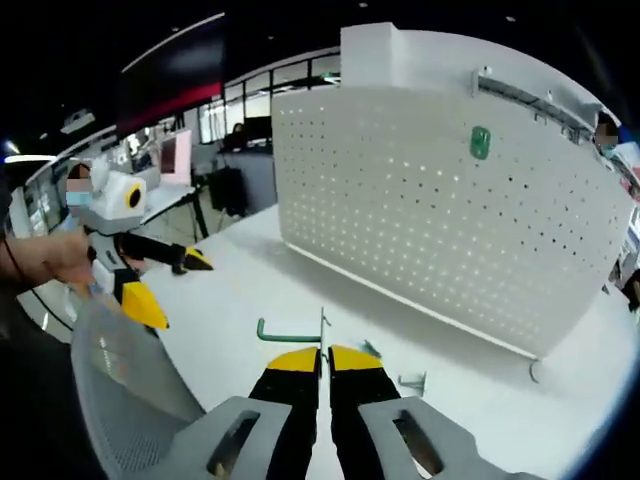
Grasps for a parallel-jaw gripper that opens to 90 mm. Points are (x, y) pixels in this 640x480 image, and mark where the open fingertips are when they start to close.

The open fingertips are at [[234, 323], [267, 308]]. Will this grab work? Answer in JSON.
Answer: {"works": false, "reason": "misses"}

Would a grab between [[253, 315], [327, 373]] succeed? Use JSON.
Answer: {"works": true}

